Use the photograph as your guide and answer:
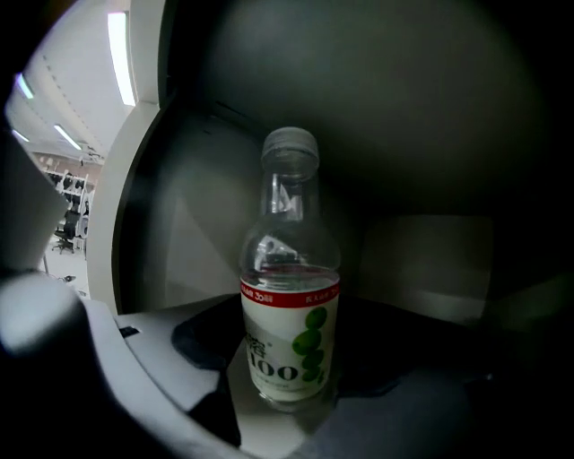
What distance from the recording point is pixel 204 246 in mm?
101

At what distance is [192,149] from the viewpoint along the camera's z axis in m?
0.088

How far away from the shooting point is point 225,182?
10.8 centimetres

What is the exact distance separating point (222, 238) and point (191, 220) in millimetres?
30

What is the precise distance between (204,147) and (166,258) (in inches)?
3.81

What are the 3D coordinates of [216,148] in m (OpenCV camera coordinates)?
(-0.064, -0.072, 0.100)

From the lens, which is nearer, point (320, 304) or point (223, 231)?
point (320, 304)

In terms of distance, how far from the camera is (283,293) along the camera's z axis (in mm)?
57

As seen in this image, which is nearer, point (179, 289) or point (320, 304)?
point (320, 304)

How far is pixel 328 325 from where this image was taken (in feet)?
0.210

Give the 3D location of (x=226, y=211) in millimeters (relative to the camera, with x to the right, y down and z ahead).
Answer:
(-54, -16, 110)

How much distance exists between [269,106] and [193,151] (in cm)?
7.1

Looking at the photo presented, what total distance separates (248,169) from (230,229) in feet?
0.193

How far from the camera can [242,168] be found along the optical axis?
115 mm

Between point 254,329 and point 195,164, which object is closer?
point 254,329

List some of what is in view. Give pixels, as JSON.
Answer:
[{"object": "clear plastic bottle", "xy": [289, 306]}]

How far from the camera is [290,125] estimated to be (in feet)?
0.315

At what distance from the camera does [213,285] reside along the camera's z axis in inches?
4.16
